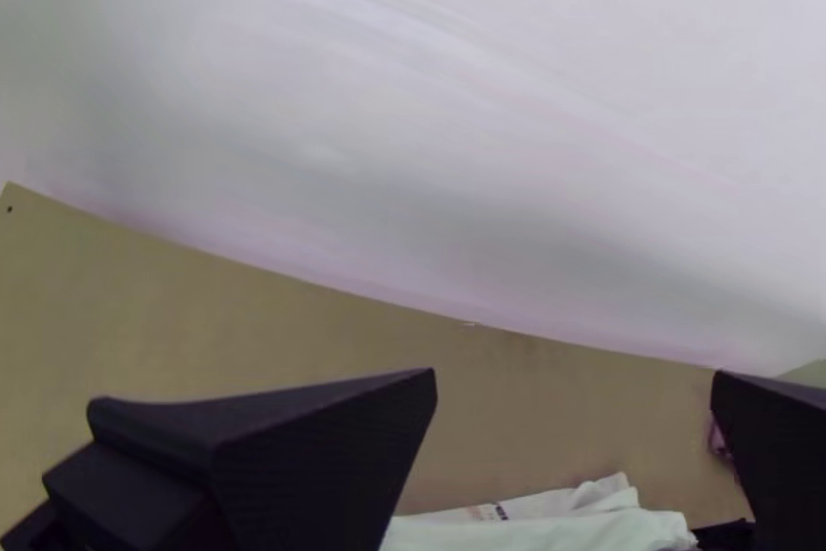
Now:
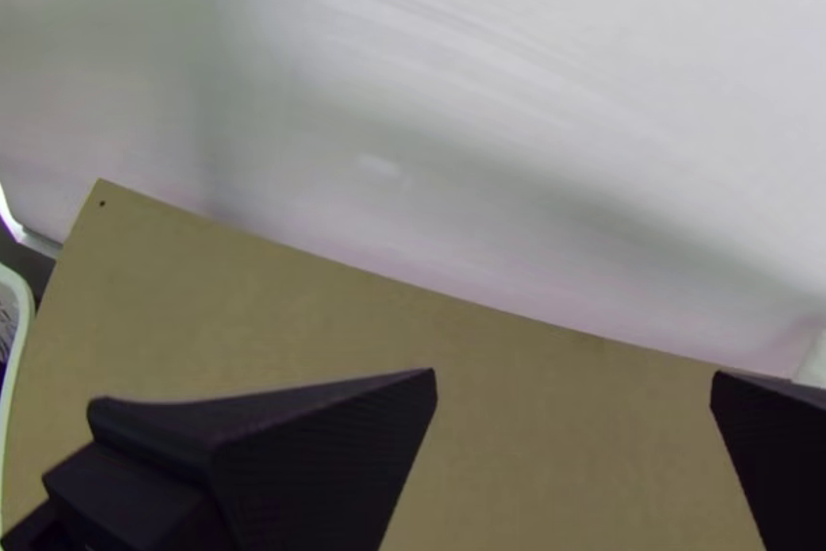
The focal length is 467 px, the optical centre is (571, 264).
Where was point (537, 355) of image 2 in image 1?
[458, 358]
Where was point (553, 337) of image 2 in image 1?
[476, 338]
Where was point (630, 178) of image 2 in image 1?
[553, 158]
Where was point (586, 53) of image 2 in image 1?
[494, 13]
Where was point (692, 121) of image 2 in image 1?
[623, 91]
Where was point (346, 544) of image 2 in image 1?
on the gripper
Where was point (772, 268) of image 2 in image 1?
[718, 256]
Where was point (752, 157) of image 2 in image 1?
[693, 134]
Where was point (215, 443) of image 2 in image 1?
on the gripper
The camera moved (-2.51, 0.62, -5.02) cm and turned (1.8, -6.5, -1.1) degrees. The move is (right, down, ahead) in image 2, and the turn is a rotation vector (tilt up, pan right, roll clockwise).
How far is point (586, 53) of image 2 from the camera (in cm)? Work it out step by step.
Match in image 1: (494, 13)
Lens distortion: too large to triangulate
Depth ≈ 30.7 cm
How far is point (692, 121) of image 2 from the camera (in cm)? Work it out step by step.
Match in image 1: (623, 91)
Lens distortion: too large to triangulate
Depth ≈ 36.2 cm
